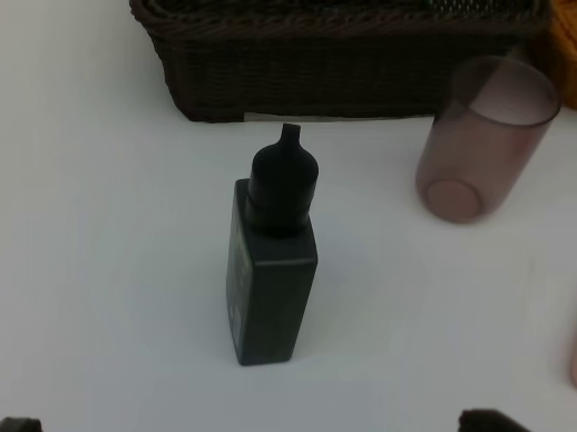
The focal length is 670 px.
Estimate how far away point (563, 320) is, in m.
0.448
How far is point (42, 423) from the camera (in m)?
0.382
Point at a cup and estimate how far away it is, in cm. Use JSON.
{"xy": [483, 139], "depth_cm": 42.6}
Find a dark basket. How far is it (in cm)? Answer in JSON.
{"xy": [335, 56], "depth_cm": 48.6}
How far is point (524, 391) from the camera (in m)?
0.414
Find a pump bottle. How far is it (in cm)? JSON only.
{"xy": [272, 262], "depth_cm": 32.9}
